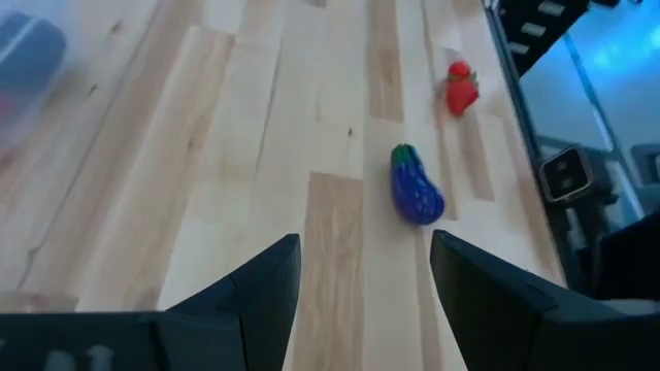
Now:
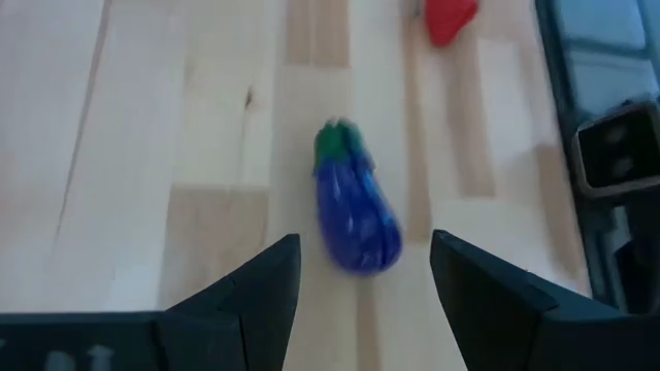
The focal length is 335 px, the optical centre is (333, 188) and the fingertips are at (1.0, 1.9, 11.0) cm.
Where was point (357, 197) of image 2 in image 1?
[419, 180]
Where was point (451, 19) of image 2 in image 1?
[462, 100]
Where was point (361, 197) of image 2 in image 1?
[421, 180]
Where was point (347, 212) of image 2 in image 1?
[413, 188]
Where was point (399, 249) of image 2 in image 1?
[442, 210]
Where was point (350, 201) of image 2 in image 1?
[415, 182]
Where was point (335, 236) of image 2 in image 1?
[406, 203]
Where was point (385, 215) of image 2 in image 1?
[436, 190]
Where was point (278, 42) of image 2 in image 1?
[365, 104]
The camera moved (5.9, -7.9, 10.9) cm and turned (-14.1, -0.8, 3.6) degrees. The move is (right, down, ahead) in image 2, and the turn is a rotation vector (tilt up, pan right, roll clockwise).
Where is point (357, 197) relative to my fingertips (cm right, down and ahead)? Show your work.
Match in image 1: (419, 180)
Lens distortion: small
With the camera's turn undone = (419, 180) rotated by (14.1, 0.8, -3.6) degrees = (424, 89)
Parallax in y = 89 − 197 = -108 px
Pixels from centre = 89 − 188 = -99 px
Depth = (focal length × move down − pixels from centre × move ahead) / parallax = (335 × (-7.9) − (-99) × 10.9) / (-108) = (-2646.5 − (-1079.1)) / (-108) = -1567.4 / (-108) = 14.5 cm
Right of the camera = (x − centre x) × depth / focal length = (357 − 333) × 14.5 / 335 = 1.0 cm
Down from the camera = (y − centre y) × depth / focal length = (197 − 188) × 14.5 / 335 = 0.4 cm
Offset = (right, down, depth) − fingertips = (1.0, 0.4, 14.5) − (1.0, 1.9, 11.0) = (0.0, -1.5, 3.5) cm
Would closing now pinch that exact spot? no
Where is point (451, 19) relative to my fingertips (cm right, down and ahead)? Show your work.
Match in image 1: (462, 100)
Lens distortion: small
With the camera's turn undone = (462, 100) rotated by (14.1, 0.8, -3.6) degrees = (472, -7)
Parallax in y = -7 − 19 = -26 px
Pixels from centre = -7 − 188 = -195 px
Depth = (focal length × move down − pixels from centre × move ahead) / parallax = (335 × (-7.9) − (-195) × 10.9) / (-26) = (-2646.5 − (-2125.5)) / (-26) = -521 / (-26) = 20.0 cm
Right of the camera = (x − centre x) × depth / focal length = (451 − 333) × 20.0 / 335 = 7.0 cm
Down from the camera = (y − centre y) × depth / focal length = (19 − 188) × 20.0 / 335 = -10.1 cm
Offset = (right, down, depth) − fingertips = (7.0, -10.1, 20.0) − (1.0, 1.9, 11.0) = (6.0, -12.0, 9.0) cm
Would closing now pinch that exact spot? no
